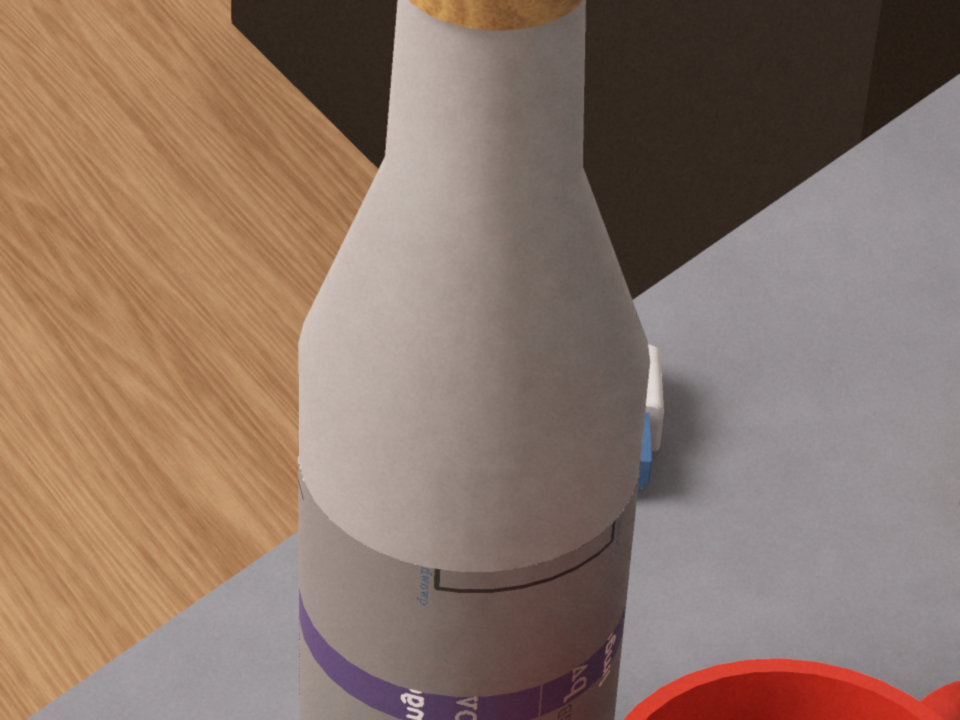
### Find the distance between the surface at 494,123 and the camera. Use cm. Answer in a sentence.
It's about 44.3 cm away.

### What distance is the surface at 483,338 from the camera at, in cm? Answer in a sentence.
It's 46.2 cm away.

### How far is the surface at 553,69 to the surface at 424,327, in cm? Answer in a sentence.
They're about 4.9 cm apart.

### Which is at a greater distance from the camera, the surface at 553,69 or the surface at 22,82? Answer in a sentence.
It's the surface at 22,82.

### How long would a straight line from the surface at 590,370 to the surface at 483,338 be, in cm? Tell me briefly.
2.1 cm or so.

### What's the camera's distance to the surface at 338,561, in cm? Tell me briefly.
49.8 cm.

